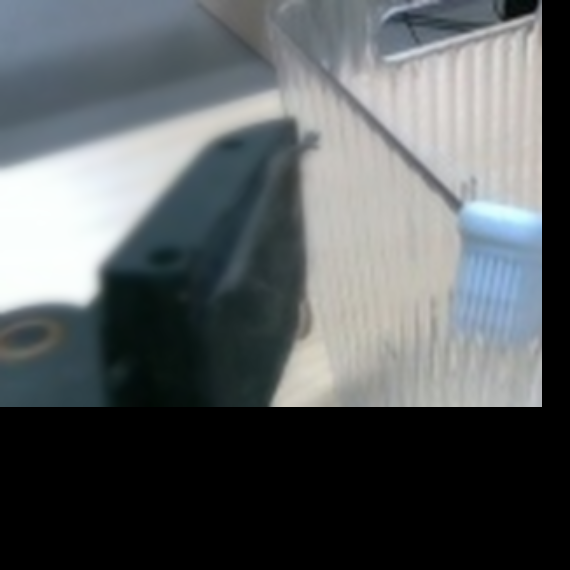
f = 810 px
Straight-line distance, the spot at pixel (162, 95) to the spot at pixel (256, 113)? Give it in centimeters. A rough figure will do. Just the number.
141

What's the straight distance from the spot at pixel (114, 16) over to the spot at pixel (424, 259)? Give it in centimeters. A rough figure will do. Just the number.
206

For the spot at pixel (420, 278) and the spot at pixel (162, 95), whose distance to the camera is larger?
spot at pixel (162, 95)

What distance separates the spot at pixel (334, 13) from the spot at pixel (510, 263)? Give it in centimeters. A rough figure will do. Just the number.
10

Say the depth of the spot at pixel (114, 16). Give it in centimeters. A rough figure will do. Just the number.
211

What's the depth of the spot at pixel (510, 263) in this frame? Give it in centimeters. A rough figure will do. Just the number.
9

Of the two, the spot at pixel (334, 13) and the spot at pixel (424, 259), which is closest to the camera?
spot at pixel (424, 259)

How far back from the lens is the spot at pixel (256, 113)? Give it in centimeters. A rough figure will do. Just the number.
37

